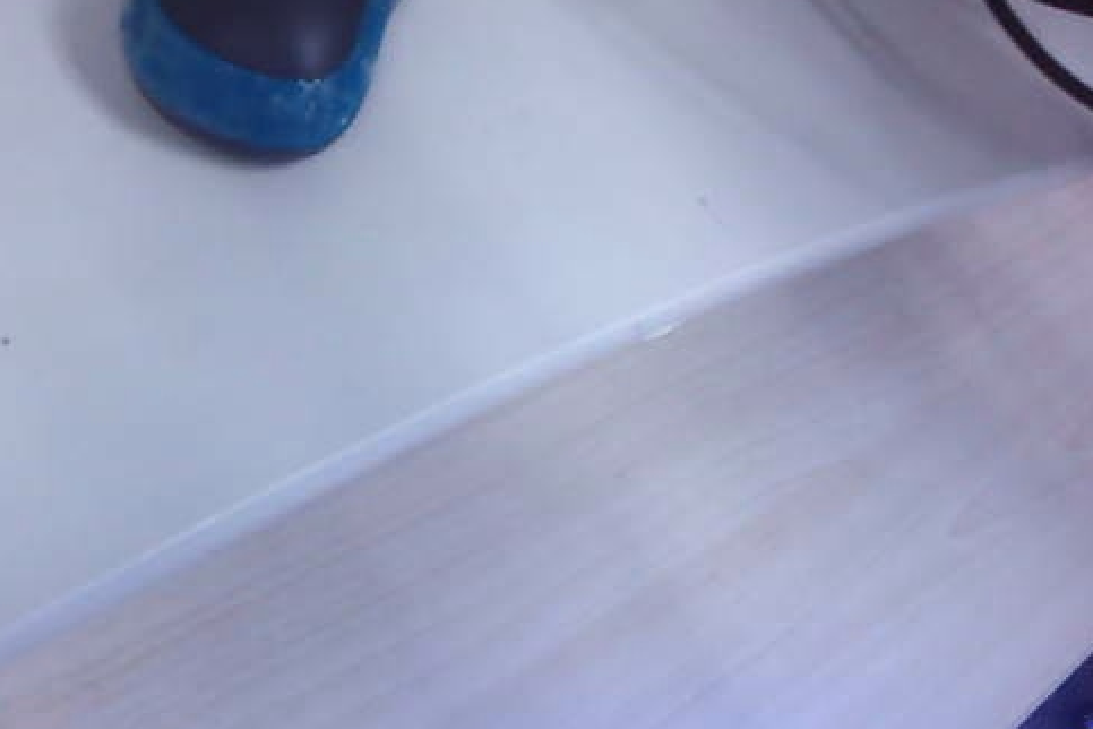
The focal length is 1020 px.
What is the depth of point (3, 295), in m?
0.208
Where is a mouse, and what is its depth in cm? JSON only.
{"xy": [256, 16], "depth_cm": 21.6}
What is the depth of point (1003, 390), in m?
0.378
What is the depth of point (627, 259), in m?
0.267
